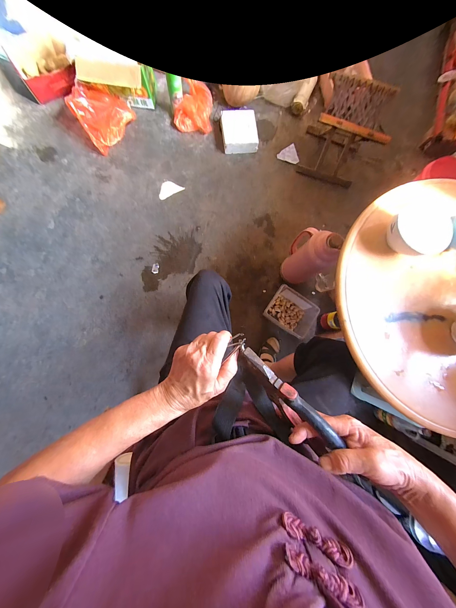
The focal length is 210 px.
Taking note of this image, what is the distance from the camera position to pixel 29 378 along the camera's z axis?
2.776 ft

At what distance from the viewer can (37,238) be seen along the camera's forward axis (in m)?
0.921

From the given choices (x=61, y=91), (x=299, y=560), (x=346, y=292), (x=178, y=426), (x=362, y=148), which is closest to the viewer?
(x=299, y=560)

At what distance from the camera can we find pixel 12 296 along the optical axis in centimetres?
88.0

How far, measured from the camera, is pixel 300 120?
1040mm

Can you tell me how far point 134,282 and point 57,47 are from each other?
1.074m

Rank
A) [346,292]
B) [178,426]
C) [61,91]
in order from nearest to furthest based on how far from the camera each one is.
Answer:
[178,426]
[346,292]
[61,91]

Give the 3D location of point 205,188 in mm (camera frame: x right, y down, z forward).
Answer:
(-107, -554, 1001)

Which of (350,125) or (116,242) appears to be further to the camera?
(116,242)

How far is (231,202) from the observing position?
39.87 inches

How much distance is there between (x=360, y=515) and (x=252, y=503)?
4.13 inches

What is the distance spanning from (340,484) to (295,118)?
55.22 inches

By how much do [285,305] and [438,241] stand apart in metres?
0.556

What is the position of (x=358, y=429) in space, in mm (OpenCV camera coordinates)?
(156, 150, 249)

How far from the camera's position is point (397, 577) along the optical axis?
0.527 feet

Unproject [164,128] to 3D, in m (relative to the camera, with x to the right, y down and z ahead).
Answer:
(-0.310, -0.849, 1.008)

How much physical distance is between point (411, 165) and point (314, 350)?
116.4 cm

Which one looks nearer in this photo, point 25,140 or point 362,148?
point 25,140

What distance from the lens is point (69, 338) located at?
890mm

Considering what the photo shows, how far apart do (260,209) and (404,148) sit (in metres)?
0.844

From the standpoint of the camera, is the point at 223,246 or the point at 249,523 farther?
the point at 223,246

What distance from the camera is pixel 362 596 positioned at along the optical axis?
0.449 feet

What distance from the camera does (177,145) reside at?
100.4 cm
